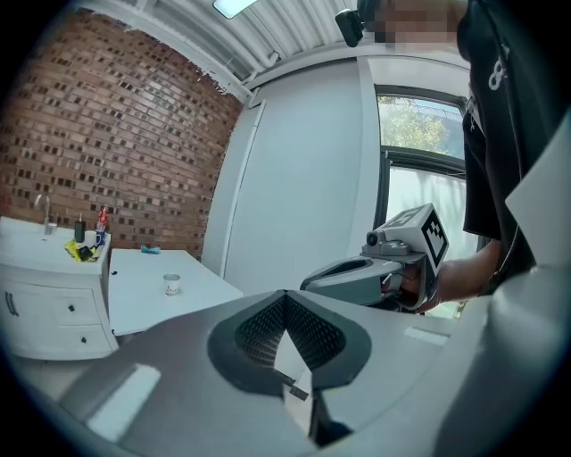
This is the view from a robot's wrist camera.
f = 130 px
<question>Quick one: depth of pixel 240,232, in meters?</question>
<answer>Approximately 1.011 meters.</answer>
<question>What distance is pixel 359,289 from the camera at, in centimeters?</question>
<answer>Maybe 11.0 centimeters.</answer>
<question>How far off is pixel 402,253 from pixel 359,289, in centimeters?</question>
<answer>Close to 6.9 centimeters.</answer>
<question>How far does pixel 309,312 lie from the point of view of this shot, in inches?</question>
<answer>Its depth is about 3.0 inches.</answer>
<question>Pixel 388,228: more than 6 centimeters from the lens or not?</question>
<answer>yes</answer>
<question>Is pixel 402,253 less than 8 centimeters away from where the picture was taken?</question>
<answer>no</answer>
